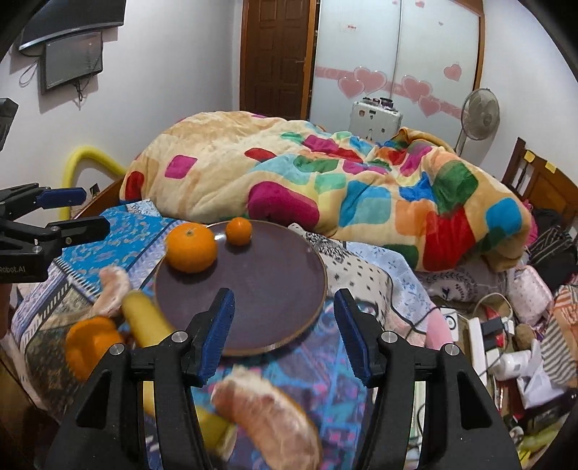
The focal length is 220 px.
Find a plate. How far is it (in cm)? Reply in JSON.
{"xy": [275, 276], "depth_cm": 26.1}
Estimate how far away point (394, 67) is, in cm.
125.3
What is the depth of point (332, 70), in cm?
145.7
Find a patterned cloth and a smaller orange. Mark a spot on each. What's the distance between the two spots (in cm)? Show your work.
Patterned cloth: pixel (406, 196), depth ≈ 50.2 cm
Smaller orange: pixel (239, 229), depth ≈ 28.4 cm
Offset across the image ≈ 38.5 cm
Depth offset = 50.2 − 28.4 = 21.8 cm
Straight-line distance = √(offset across the image² + depth offset²) = √(38.5² + 21.8²) = 44.2 cm
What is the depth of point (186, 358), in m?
0.07
